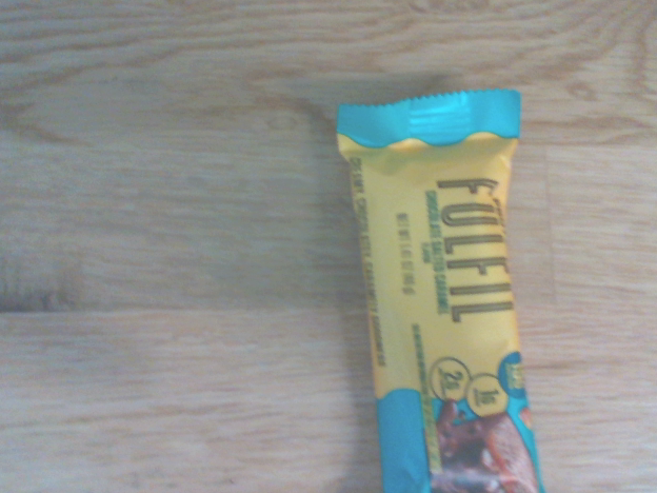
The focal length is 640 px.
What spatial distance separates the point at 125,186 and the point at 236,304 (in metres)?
0.050

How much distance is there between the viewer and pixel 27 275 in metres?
0.192

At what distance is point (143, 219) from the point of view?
0.642 ft

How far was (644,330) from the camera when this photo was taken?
0.205m

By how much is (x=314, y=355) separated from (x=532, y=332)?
0.069m

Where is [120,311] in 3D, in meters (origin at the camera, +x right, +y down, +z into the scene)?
(-0.062, 0.019, 0.192)

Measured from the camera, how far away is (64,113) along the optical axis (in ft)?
0.646

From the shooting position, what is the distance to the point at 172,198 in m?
0.197

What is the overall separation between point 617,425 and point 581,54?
0.119 metres

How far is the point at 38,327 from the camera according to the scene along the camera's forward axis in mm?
190

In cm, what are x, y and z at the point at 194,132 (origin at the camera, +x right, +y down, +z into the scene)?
(-4.2, -3.6, 19.9)

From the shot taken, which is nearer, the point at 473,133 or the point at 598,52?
the point at 473,133

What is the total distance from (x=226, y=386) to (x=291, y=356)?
21 millimetres

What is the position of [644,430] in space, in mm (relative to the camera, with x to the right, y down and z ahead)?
(99, 57, 202)

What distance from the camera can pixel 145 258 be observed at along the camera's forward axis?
0.639 feet

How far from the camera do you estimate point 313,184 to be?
201mm

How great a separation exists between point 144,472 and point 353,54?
0.468 ft

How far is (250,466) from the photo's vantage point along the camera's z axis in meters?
0.191
